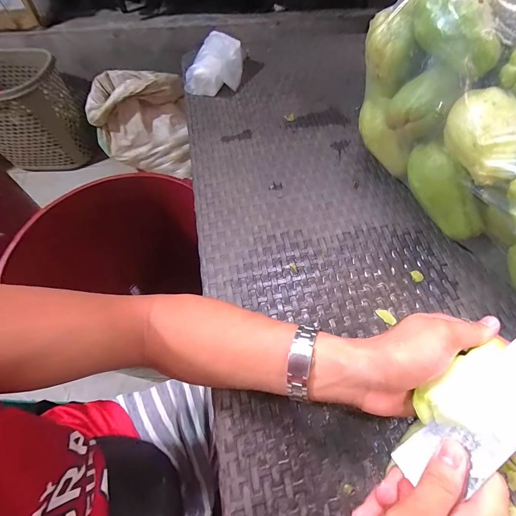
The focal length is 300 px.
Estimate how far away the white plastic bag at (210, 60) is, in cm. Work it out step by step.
Edges: (214, 30), (214, 96)
Real span ≈ 13.4 cm
Apparent span = 96 − 30 = 66 px
Distance from the camera = focal length × real span ÷ apparent span = 300 × 13.4 ÷ 66 = 60.9 cm
